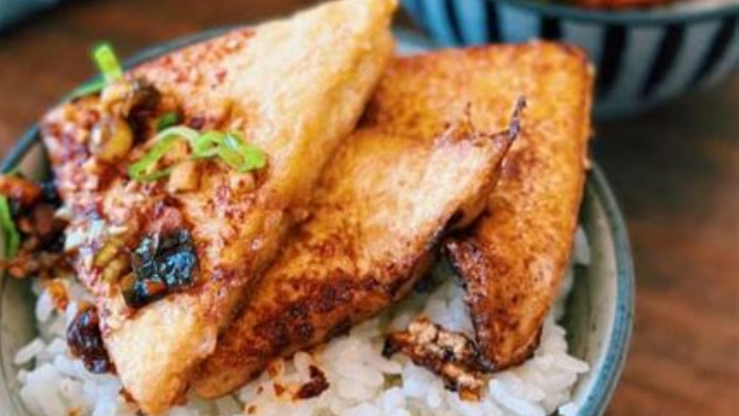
Question: Tell me how far into the scene the chopped green onion at <197, 151> sits, measured from the camera. Answer in centimeters.
Answer: 32.3

Question: Please compute the straight-line distance between the chopped green onion at <197, 151> and the fried tofu triangle at <208, 195>. Answer in centimeters.
Answer: 0.9

